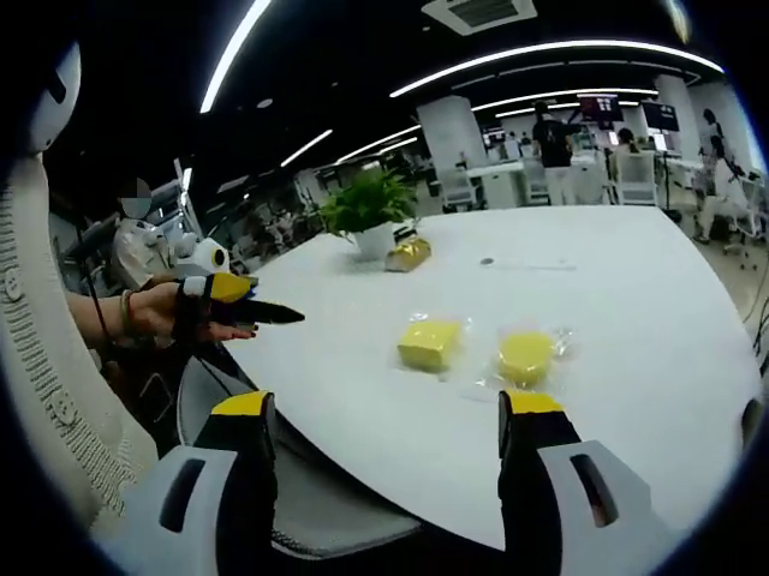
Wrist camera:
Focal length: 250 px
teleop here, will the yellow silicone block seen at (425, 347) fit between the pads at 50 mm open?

No.

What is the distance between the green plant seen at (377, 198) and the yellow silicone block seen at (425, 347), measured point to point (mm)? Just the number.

647

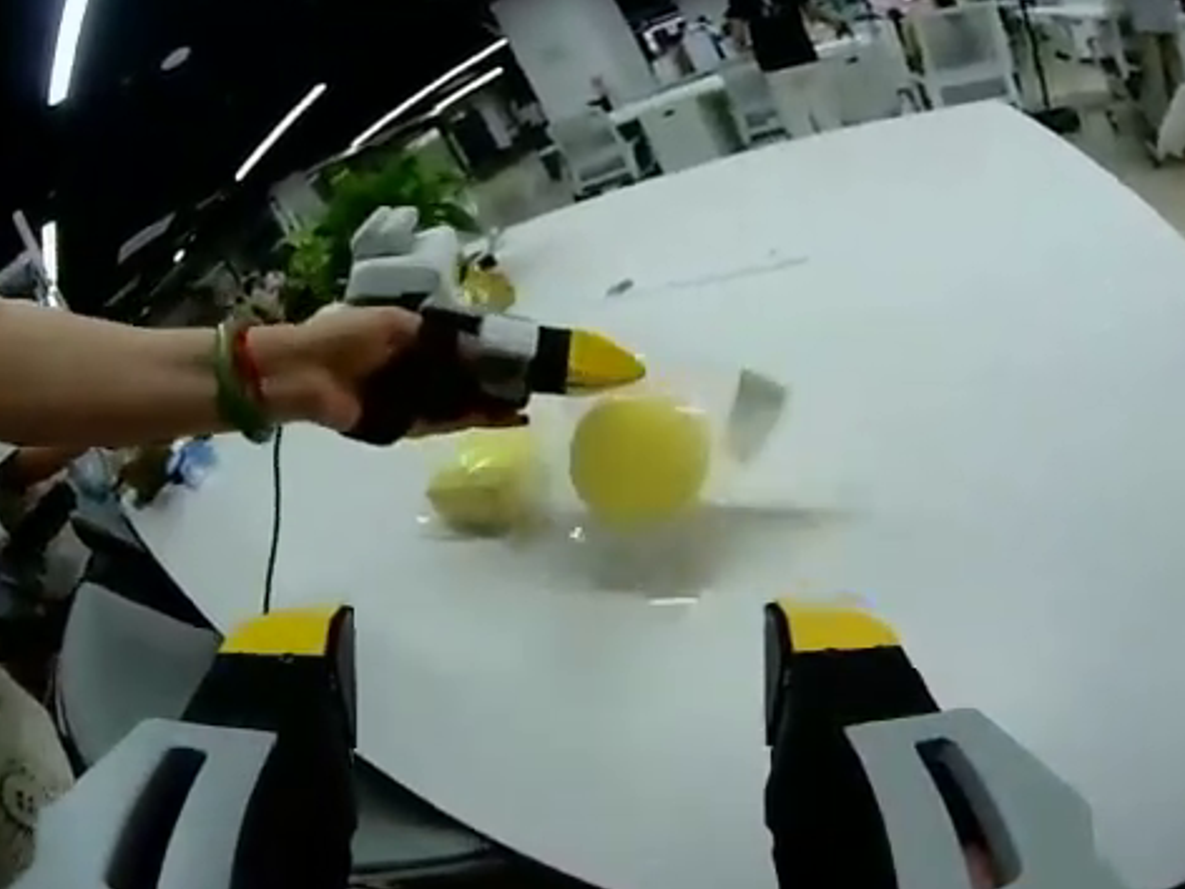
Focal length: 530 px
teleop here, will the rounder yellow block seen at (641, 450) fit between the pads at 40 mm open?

No.

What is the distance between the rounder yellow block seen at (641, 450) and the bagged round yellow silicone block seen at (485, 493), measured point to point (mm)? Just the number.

145

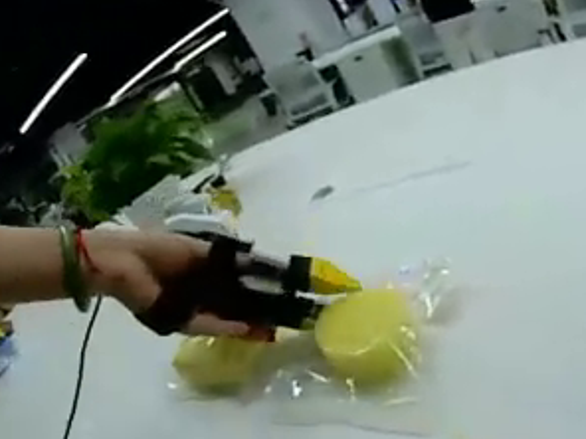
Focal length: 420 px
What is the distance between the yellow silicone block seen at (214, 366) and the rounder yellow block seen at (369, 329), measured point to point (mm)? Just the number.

162

